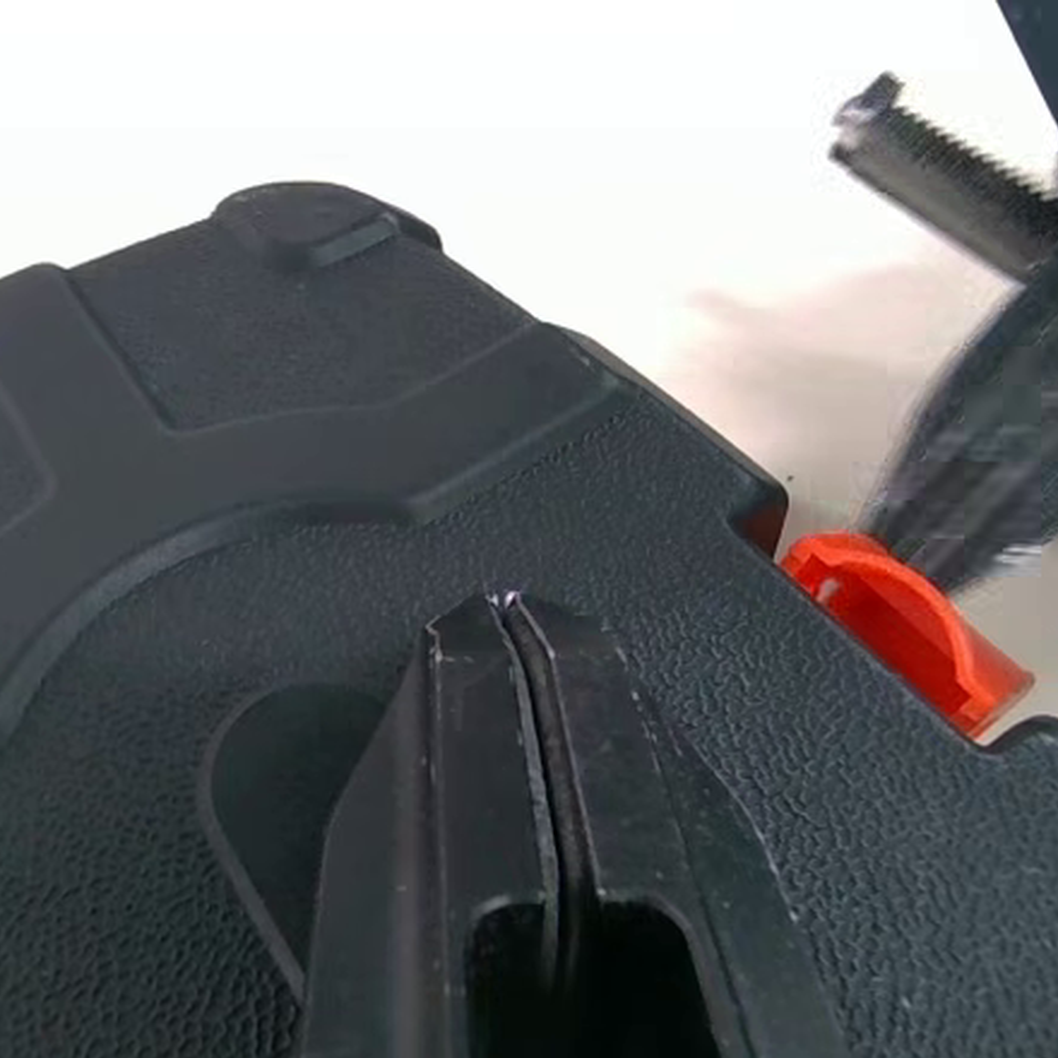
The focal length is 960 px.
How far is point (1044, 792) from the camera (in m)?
0.093
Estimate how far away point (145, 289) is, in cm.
14.4
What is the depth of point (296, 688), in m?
0.103
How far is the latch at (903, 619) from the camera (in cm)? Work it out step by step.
Real span: about 2.9 cm
Edge pixels: (808, 535), (1006, 711)
Span in pixels = sqrt((1006 - 808)^2 + (711 - 535)^2) = 265 px
Distance = focal length * real span / span in pixels = 960 * 2.9 / 265 = 10.5 cm
